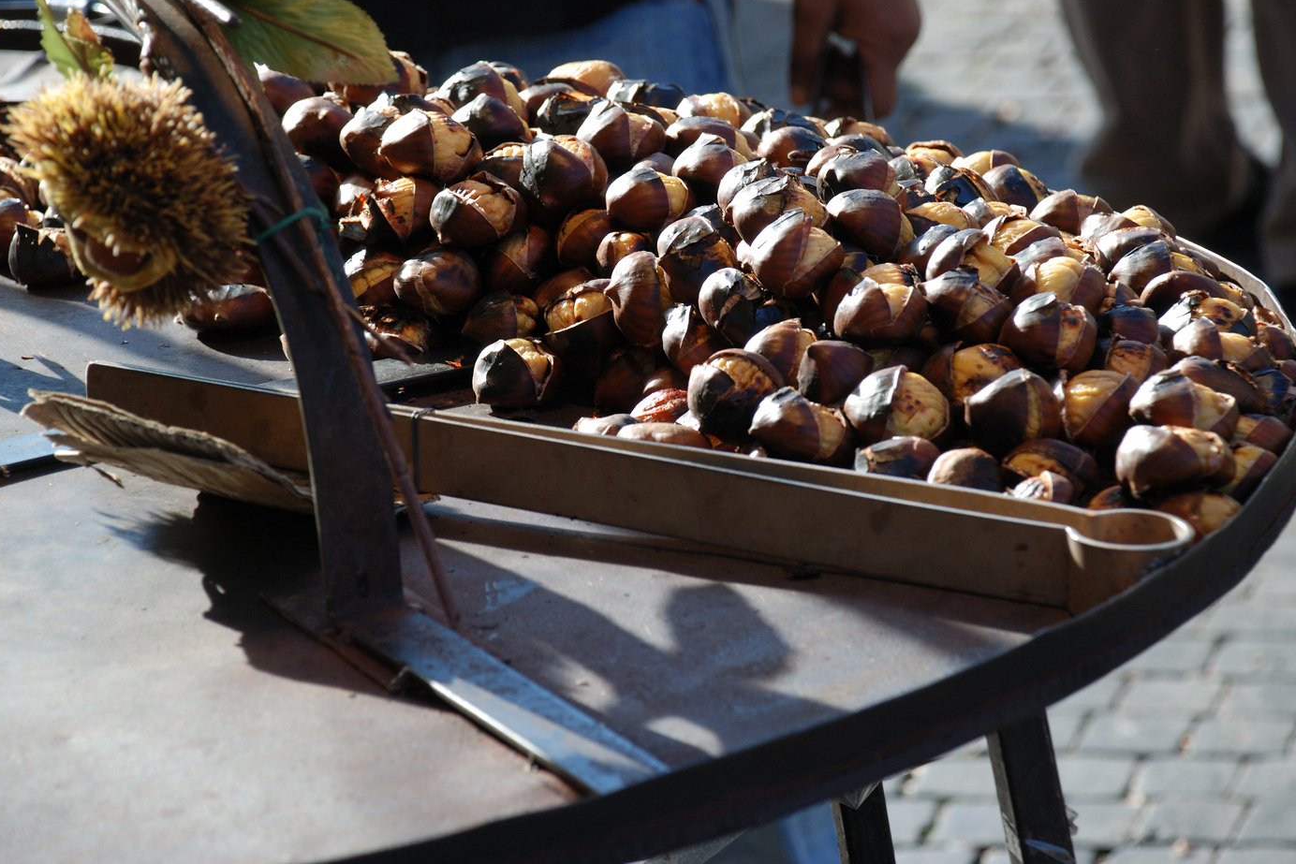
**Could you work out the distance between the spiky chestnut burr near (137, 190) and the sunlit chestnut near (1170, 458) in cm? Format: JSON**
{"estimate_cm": 31.2}

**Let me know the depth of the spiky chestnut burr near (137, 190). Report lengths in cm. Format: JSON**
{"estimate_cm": 66.2}

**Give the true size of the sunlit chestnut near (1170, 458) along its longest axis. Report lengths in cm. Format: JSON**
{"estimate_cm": 3.5}

